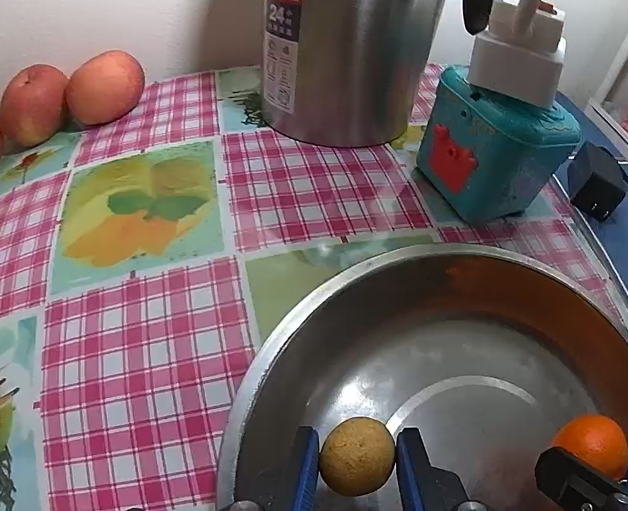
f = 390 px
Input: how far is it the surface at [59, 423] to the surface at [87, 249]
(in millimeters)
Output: Roughly 106mm.
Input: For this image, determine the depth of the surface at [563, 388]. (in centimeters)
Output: Estimated at 17.2cm.
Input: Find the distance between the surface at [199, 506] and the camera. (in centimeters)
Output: I'd say 13.4cm.
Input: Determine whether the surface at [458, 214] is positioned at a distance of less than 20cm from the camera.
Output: No
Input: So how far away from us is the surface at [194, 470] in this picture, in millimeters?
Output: I'd say 144mm.
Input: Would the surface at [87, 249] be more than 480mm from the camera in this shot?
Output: No
